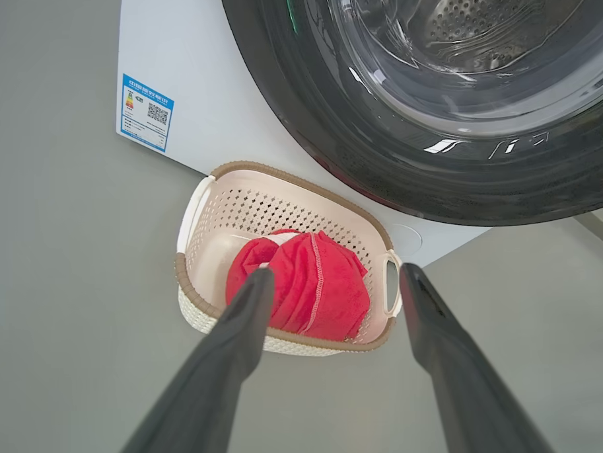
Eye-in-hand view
Operator: Along the viewing direction, how far away is the spot at (166, 53)? Roughly is fine. Don't use digits.
Robot: Three hundred seventy-seven millimetres
Operator: Distance of the spot at (322, 197) from the lens? Roughly is fine. Don't use digits.
Robot: Four hundred seventy-nine millimetres
Operator: Estimate the distance that separates the spot at (352, 14) and the spot at (166, 53). Roughly is fine. Don't use digits.
Robot: Two hundred thirteen millimetres
Operator: What depth would a depth sensor at the camera report for the spot at (558, 118)? Roughly is fine. Don't use digits.
Robot: Two hundred ninety-nine millimetres
Operator: I'd like the distance from the camera to the spot at (283, 246). Roughly is fine. Don't use digits.
Robot: Four hundred twenty millimetres
Operator: How far does the spot at (352, 14) lie from the point of view of this shot? Roughly is fine. Don't use digits.
Robot: Three hundred ten millimetres
